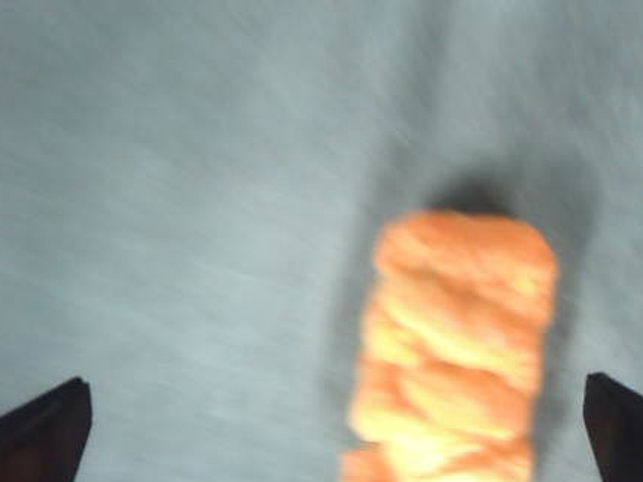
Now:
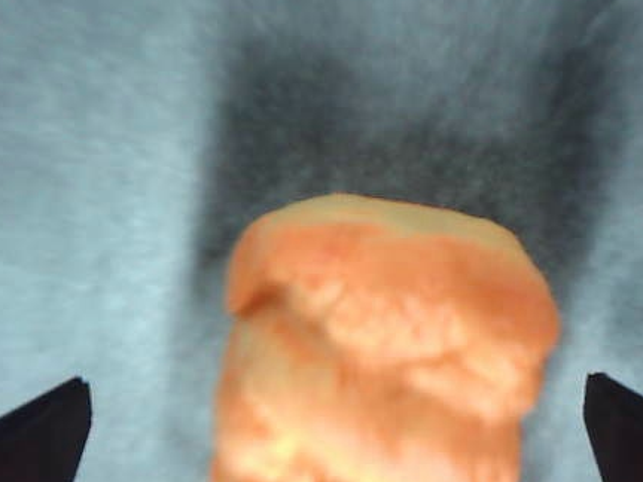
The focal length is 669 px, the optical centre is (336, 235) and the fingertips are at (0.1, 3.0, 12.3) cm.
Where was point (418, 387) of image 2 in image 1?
[482, 295]
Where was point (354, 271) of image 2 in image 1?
[448, 235]
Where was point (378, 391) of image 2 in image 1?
[460, 296]
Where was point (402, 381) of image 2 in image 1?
[473, 292]
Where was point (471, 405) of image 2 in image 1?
[509, 306]
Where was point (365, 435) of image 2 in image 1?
[453, 319]
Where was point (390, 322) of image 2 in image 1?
[466, 260]
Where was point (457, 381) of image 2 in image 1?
[503, 293]
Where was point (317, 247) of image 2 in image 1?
[429, 224]
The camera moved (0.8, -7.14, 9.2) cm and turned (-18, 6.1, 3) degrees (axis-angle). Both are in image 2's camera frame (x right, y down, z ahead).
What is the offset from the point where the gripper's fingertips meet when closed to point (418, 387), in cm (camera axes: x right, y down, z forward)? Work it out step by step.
In image 1: (482, 295)
Lens distortion: small
Without the rotation = (482, 295) rotated by (18, -6.1, -3) degrees = (408, 77)
Disparity in y = 77 - 387 = -310 px
Pixels from centre = 77 - 235 = -158 px
Depth = (focal length * move down - pixels from centre * move ahead) / disparity = (669 * (-7.14) - (-158) * 9.2) / (-310) = (-4776.66 - (-1453.6)) / (-310) = -3323.06 / (-310) = 10.7 cm
Right of the camera = (x - centre x) * depth / focal length = (418 - 336) * 10.7 / 669 = 1.3 cm
Down from the camera = (y - centre y) * depth / focal length = (387 - 235) * 10.7 / 669 = 2.4 cm
From the fingertips = (right, down, depth) - fingertips = (1.3, 2.4, 10.7) - (0.1, 3.0, 12.3) = (1.2, -0.6, -1.6) cm
Between the fingers? maybe
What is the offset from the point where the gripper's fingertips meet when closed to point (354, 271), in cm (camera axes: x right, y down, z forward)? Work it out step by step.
In image 1: (448, 235)
Lens distortion: small
Without the rotation = (448, 235) rotated by (18, -6.1, -3) degrees = (373, 15)
Disparity in y = 15 - 271 = -256 px
Pixels from centre = 15 - 235 = -220 px
Depth = (focal length * move down - pixels from centre * move ahead) / disparity = (669 * (-7.14) - (-220) * 9.2) / (-256) = (-4776.66 - (-2024)) / (-256) = -2752.66 / (-256) = 10.8 cm
Right of the camera = (x - centre x) * depth / focal length = (354 - 336) * 10.8 / 669 = 0.3 cm
Down from the camera = (y - centre y) * depth / focal length = (271 - 235) * 10.8 / 669 = 0.6 cm
From the fingertips = (right, down, depth) - fingertips = (0.3, 0.6, 10.8) - (0.1, 3.0, 12.3) = (0.2, -2.4, -1.5) cm
Between the fingers? no
